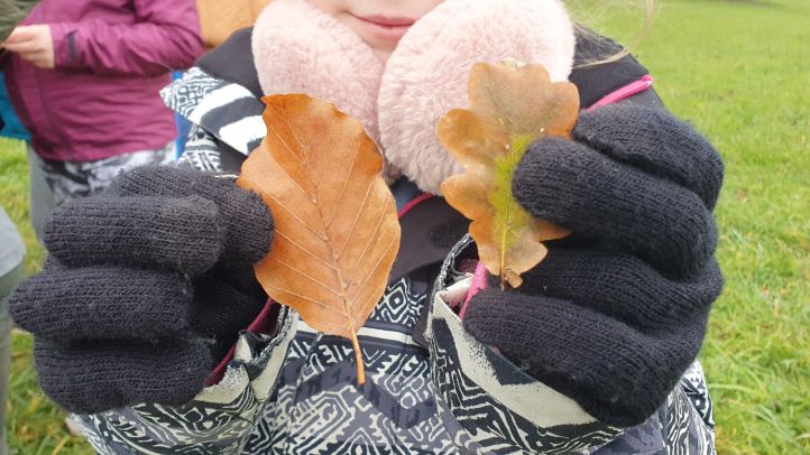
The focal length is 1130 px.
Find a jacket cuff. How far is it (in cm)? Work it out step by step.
Pixel: (254, 328)
Edge pixels: (205, 386), (278, 305)
Size in pixels = √((278 - 205)² + (386 - 305)²) = 109 px
Actual size ≈ 3.7 cm
Depth = focal length × actual size / size in pixels = 1130 × 3.7 / 109 = 38.4 cm
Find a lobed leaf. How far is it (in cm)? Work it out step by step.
Pixel: (499, 155)
Edge pixels: (502, 285), (513, 63)
Size in pixels = √((513 - 502)² + (285 - 63)²) = 222 px
Actual size ≈ 6.3 cm
Depth = focal length × actual size / size in pixels = 1130 × 6.3 / 222 = 32.1 cm
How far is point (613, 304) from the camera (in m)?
0.320
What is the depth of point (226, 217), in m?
0.336
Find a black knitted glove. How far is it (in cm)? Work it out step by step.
Pixel: (613, 262)
Edge pixels: (583, 408), (646, 110)
Size in pixels = √((646 - 583)² + (408 - 110)²) = 305 px
Actual size ≈ 8.6 cm
Depth = focal length × actual size / size in pixels = 1130 × 8.6 / 305 = 31.9 cm
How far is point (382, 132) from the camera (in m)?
0.397
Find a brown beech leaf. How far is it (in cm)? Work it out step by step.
Pixel: (324, 215)
Edge pixels: (300, 96), (358, 381)
Size in pixels = √((358 - 300)² + (381 - 96)²) = 291 px
Actual size ≈ 8.9 cm
Depth = focal length × actual size / size in pixels = 1130 × 8.9 / 291 = 34.6 cm
